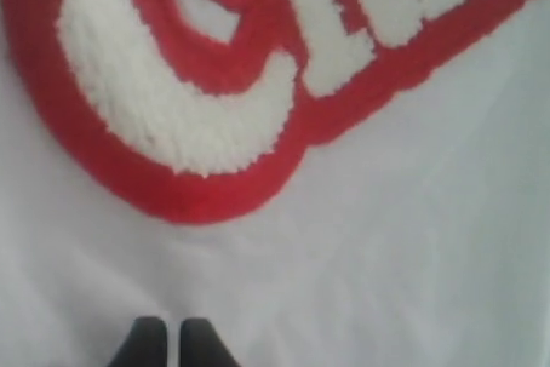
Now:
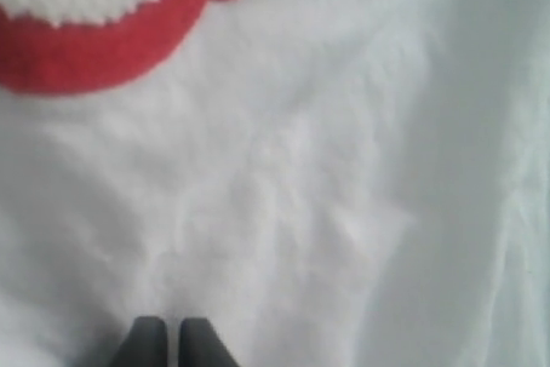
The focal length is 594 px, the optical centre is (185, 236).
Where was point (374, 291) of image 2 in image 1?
[445, 360]
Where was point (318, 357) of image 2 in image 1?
out of view
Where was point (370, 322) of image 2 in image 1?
out of view
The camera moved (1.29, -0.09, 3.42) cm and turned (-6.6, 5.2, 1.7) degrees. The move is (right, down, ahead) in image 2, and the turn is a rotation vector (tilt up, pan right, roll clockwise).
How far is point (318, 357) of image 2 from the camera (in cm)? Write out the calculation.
Match in image 1: out of view, so can't triangulate
Estimated depth ≈ 16.0 cm
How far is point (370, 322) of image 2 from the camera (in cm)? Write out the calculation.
Match in image 1: out of view, so can't triangulate
Estimated depth ≈ 17.6 cm
